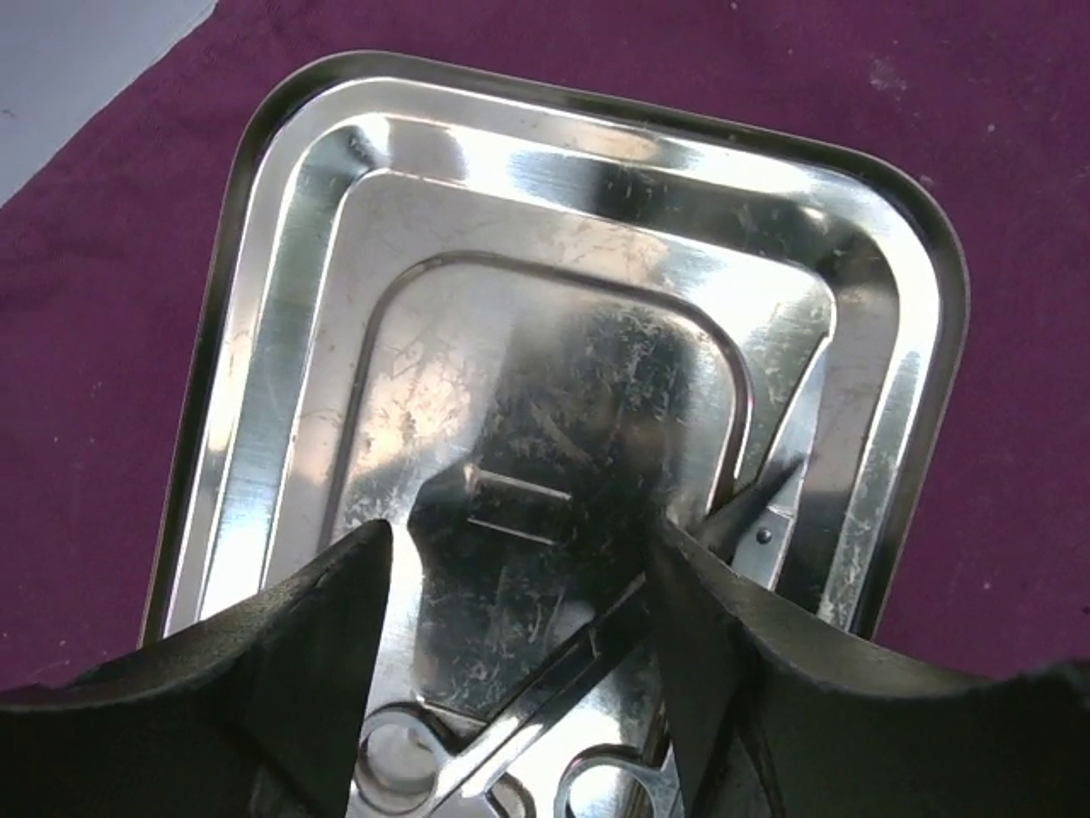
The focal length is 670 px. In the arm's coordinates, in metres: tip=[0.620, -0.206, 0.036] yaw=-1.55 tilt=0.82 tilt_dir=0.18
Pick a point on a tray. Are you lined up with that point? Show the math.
Tray: at (516, 316)
Spot straight below the gripper: (528, 515)
Error right in the picture ≈ -0.003 m
Error up in the picture ≈ 0.047 m
Picture right, in the arm's axes = (cos(yaw), sin(yaw)) = (cos(-1.55), sin(-1.55)) = (0.021, -1.000)
Picture up, in the arm's axes = (-sin(yaw), cos(yaw)) = (1.000, 0.021)
Move = error right × picture right + error up × picture up = -0.003 × (0.021, -1.000) + 0.047 × (1.000, 0.021) = (0.047, 0.004) m
Target = tip + move = (0.620, -0.206) + (0.047, 0.004) = (0.667, -0.202) m
Length of the move = √(0.047² + 0.004²) = 0.047 m
Lined up (within 0.02 m)? 0.047 ≥ 0.02, so no
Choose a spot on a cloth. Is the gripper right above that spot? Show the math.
Cloth: at (963, 92)
Spot straight below the gripper: (528, 515)
Error right in the picture ≈ 0.094 m
Error up in the picture ≈ 0.093 m
Picture right, in the arm's axes = (cos(yaw), sin(yaw)) = (cos(-1.55), sin(-1.55)) = (0.021, -1.000)
Picture up, in the arm's axes = (-sin(yaw), cos(yaw)) = (1.000, 0.021)
Move = error right × picture right + error up × picture up = 0.094 × (0.021, -1.000) + 0.093 × (1.000, 0.021) = (0.095, -0.092) m
Target = tip + move = (0.620, -0.206) + (0.095, -0.092) = (0.715, -0.298) m
Length of the move = √(0.095² + (-0.092)²) = 0.132 m
Lined up (within 0.02 m)? 0.132 ≥ 0.02, so no
